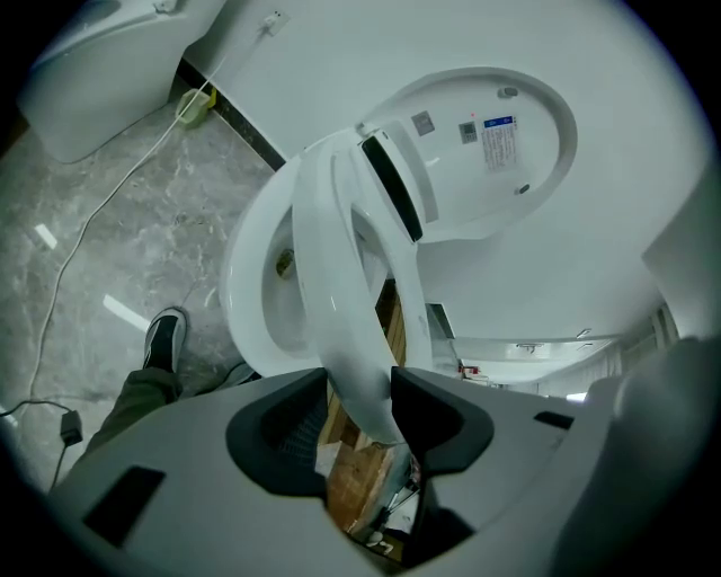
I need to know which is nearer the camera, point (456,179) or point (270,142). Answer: Point (456,179).
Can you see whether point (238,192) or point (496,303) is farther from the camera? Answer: Point (496,303).
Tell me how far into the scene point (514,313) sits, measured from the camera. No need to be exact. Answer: Roughly 100 cm.
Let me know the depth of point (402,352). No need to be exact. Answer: Roughly 106 cm.
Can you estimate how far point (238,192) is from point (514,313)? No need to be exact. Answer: Roughly 178 cm.
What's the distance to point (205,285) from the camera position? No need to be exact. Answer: Roughly 46 cm.
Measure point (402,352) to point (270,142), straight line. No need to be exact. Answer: Roughly 133 cm.
